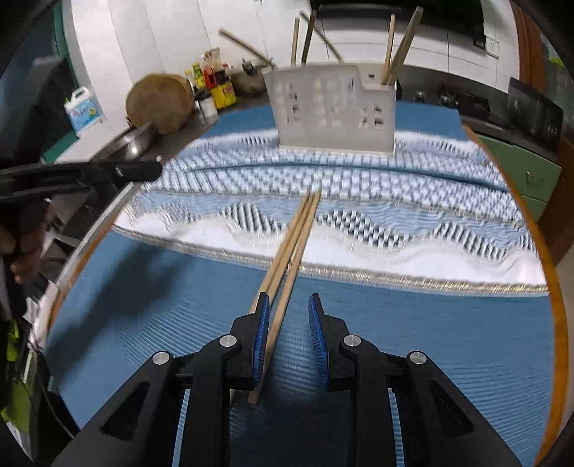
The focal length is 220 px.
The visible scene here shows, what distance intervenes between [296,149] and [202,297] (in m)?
0.270

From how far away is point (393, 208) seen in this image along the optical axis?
21.9 centimetres

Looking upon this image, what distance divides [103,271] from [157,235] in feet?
0.400

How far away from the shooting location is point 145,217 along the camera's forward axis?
0.320 metres

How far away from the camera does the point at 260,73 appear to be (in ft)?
2.688

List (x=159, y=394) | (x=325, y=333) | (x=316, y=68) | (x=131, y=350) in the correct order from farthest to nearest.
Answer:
(x=316, y=68), (x=131, y=350), (x=325, y=333), (x=159, y=394)

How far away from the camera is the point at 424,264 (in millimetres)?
172

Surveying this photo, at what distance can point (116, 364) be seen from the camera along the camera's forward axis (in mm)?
160

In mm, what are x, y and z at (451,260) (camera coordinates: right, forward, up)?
(156, 166, -15)

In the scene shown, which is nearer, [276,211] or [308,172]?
[276,211]

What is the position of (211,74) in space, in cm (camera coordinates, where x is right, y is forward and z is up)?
(-32.0, 69.7, 72.6)

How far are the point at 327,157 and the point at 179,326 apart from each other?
28.9cm

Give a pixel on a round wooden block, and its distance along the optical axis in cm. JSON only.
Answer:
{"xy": [160, 102], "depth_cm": 67.1}

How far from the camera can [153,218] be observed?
30.9 centimetres

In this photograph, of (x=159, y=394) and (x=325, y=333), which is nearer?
(x=159, y=394)

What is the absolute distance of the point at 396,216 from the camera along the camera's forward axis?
0.212m

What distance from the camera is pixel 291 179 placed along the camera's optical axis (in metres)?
0.290

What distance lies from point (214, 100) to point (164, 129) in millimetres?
259
